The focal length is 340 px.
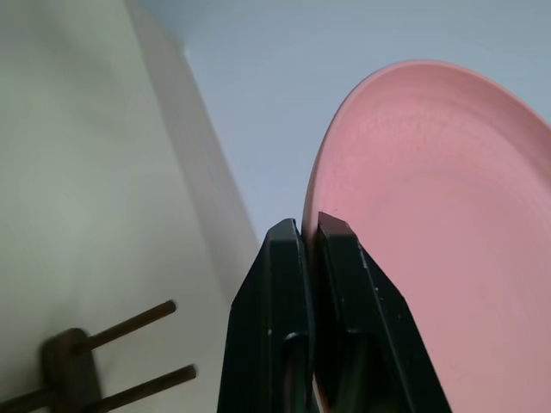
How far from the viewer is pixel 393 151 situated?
0.491 feet

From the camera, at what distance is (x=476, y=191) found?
170mm

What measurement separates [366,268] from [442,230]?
0.321ft

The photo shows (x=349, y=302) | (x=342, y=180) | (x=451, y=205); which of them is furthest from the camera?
(x=451, y=205)

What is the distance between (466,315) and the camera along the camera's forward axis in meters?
0.136

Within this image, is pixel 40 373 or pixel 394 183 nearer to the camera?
pixel 394 183

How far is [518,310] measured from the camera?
0.487ft

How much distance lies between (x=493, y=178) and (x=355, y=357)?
160 millimetres

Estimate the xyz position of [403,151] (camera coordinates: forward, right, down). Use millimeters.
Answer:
(154, 61, -26)

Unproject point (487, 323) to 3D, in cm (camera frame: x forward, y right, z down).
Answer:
(13.9, 9.0, 4.8)

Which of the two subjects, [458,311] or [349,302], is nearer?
[349,302]

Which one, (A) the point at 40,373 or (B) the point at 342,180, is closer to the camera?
(B) the point at 342,180

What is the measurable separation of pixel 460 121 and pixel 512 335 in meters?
0.102

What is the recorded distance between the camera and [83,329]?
0.740 feet

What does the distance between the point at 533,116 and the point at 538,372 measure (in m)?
0.124

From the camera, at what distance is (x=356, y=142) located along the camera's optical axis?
5.28 inches

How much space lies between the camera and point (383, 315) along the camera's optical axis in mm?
64

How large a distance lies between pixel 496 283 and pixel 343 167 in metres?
0.092

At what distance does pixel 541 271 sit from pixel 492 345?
56 mm

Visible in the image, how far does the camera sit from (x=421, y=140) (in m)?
0.160

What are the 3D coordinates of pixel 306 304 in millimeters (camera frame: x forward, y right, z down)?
(64, 7, 18)

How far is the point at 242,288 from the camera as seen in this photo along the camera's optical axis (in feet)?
0.225

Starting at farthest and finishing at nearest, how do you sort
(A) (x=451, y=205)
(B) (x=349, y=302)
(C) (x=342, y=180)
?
(A) (x=451, y=205)
(C) (x=342, y=180)
(B) (x=349, y=302)
